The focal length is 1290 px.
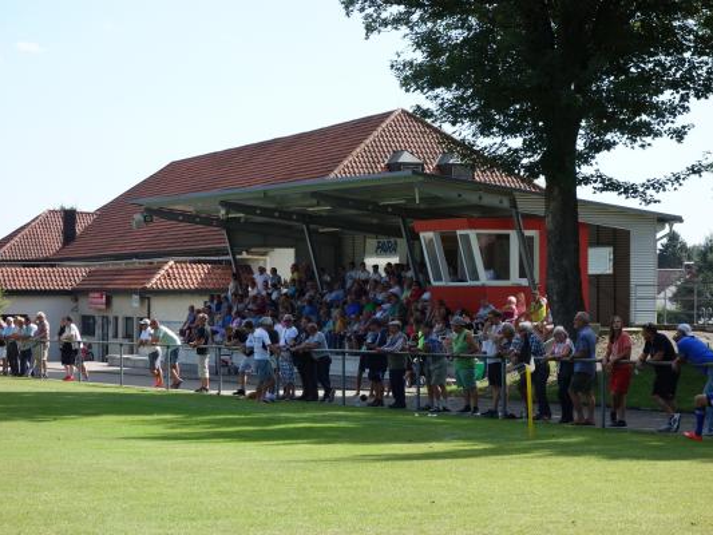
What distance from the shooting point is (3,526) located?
9605 mm

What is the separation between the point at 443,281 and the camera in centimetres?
3403

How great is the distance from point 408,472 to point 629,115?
615 inches

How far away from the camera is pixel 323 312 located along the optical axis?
1325 inches

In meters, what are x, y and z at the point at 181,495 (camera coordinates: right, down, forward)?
(-1.53, 1.99, 11.30)

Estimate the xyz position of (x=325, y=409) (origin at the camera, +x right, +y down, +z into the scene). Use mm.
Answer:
(-564, 2613, 23734)

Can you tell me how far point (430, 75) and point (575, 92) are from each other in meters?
3.03

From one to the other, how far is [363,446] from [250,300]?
20509 millimetres

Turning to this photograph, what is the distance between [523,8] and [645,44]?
2613mm

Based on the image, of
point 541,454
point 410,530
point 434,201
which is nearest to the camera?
point 410,530

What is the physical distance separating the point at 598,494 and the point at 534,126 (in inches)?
641

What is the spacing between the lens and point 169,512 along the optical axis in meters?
10.2

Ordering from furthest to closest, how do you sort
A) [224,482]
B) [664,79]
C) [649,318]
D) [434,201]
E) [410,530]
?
1. [649,318]
2. [434,201]
3. [664,79]
4. [224,482]
5. [410,530]

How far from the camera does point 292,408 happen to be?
24186 millimetres

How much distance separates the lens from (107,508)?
10.4 metres

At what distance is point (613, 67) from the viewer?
27.0 m

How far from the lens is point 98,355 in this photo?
37.7m

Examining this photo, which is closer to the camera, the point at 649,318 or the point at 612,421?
the point at 612,421

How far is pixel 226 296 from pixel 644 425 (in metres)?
21.3

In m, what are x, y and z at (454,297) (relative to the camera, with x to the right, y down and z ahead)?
(2.54, 0.78, 33.72)

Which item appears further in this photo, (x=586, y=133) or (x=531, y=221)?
(x=531, y=221)

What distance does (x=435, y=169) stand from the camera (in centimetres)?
4594

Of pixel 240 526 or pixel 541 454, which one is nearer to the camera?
pixel 240 526
